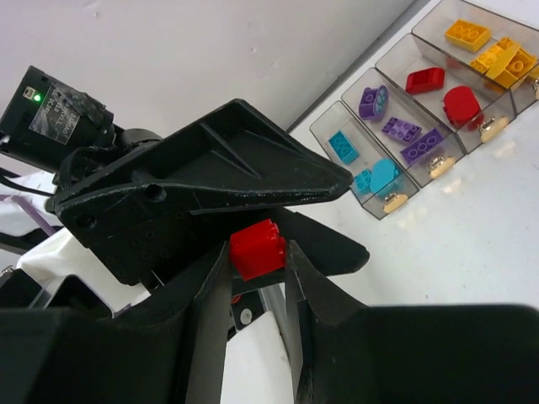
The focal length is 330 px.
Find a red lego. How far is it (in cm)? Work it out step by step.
Position in the image: (425, 80)
Edges: (422, 69), (427, 91)
Apparent span = √((427 - 422)² + (91 - 69)²) = 23 px
Physical span ≈ 3.9 cm
Distance = focal length × physical span / apparent span = 330 × 3.9 / 23 = 56.0 cm
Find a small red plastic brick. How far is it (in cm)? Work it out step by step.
Position in the image: (257, 246)
Edges: (248, 227), (267, 272)
Apparent span = √((267 - 248)² + (272 - 227)²) = 49 px
Physical span ≈ 2.1 cm
Distance = focal length × physical span / apparent span = 330 × 2.1 / 49 = 14.1 cm
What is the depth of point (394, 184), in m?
0.484
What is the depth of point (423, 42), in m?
0.551
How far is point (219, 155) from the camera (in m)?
0.162
